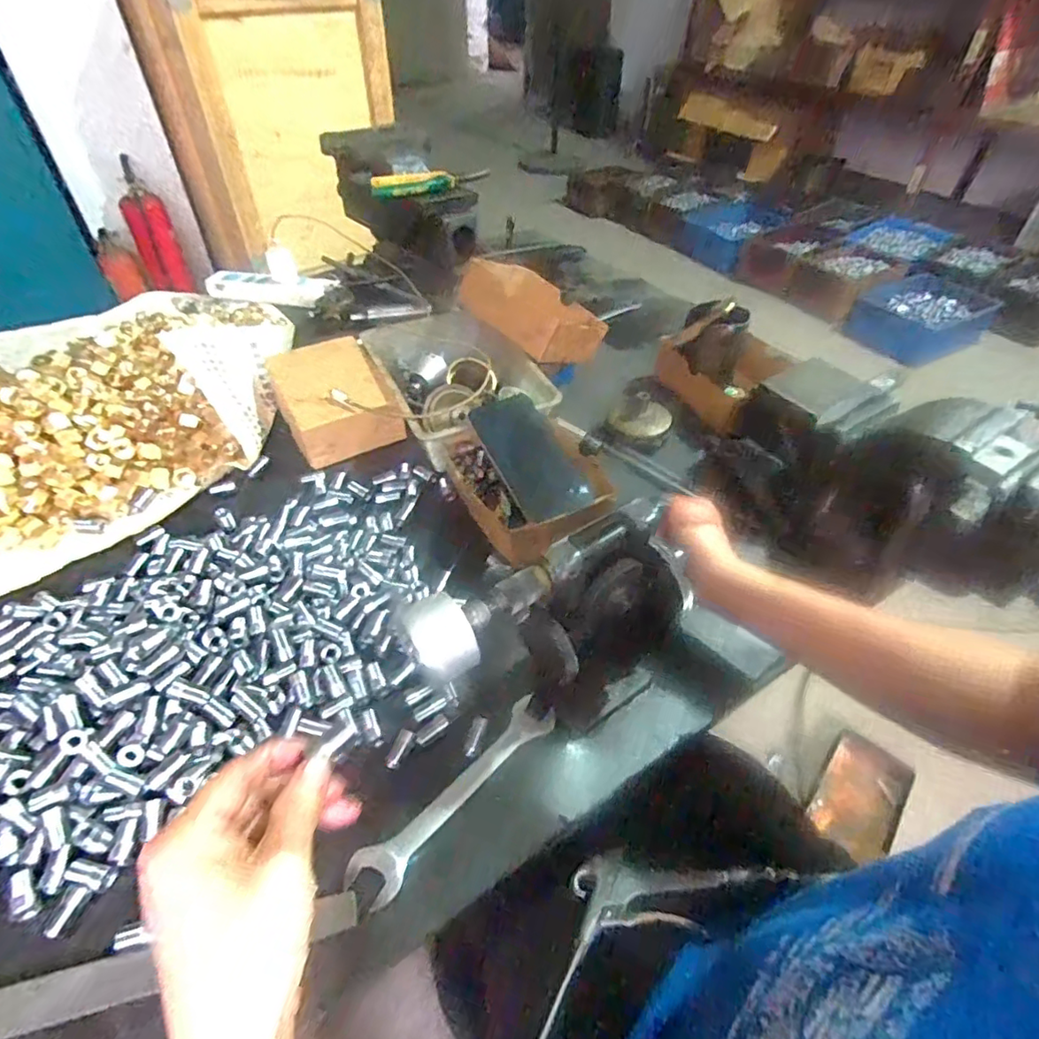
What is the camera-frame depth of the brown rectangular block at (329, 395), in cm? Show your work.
Edge pixels: (315, 343), (357, 457)
True size across the view: about 14.5 cm
Apparent size = sqrt((357 - 315)^2 + (457 - 343)^2) = 121 px
Focal length: about 580 px
Distance from the camera = focal length * true size / apparent size = 580 * 14.5 / 121 = 69.5 cm
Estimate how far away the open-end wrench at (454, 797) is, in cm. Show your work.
Edge pixels: (533, 704), (355, 895)
True size across the view: about 18.7 cm
Apparent size = sqrt((533 - 355)^2 + (895 - 704)^2) = 261 px
Distance from the camera = focal length * true size / apparent size = 580 * 18.7 / 261 = 41.6 cm
